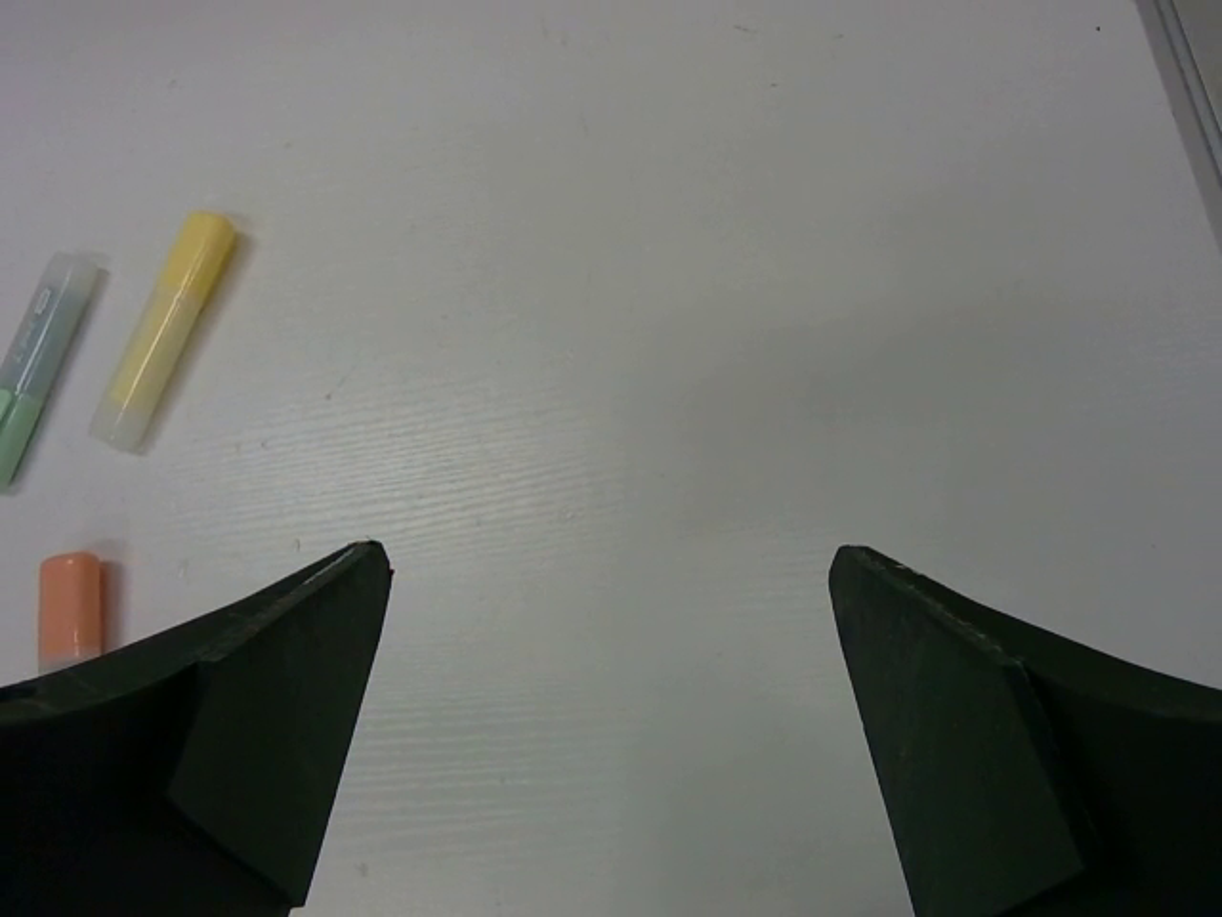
Am I right that the yellow marker at pixel (201, 249) is wider than 3.7 centimetres?
=> Nope
If you measured the yellow marker at pixel (201, 249) with a tape, what would you get along its longest side? Reply in plain English.
=> It's 11.6 centimetres long.
How far away does the pale green marker at pixel (31, 363) sit from the point where this was shot? Reply in plain English.
=> Roughly 34.8 centimetres.
If I drew a straight line from the yellow marker at pixel (201, 249) to the pale green marker at pixel (31, 363), how long would it be? Reply in plain English.
=> Around 9.7 centimetres, point to point.
